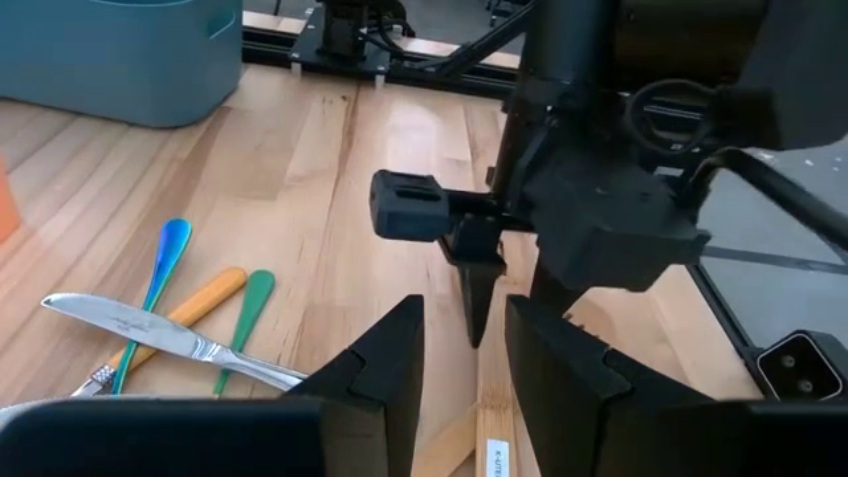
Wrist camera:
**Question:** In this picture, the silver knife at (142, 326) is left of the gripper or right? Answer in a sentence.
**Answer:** Measured against the claw, the silver knife at (142, 326) lies left.

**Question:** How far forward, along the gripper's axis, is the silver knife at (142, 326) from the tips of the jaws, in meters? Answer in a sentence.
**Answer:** The axial distance from the jaws to the silver knife at (142, 326) is 0.122 m.

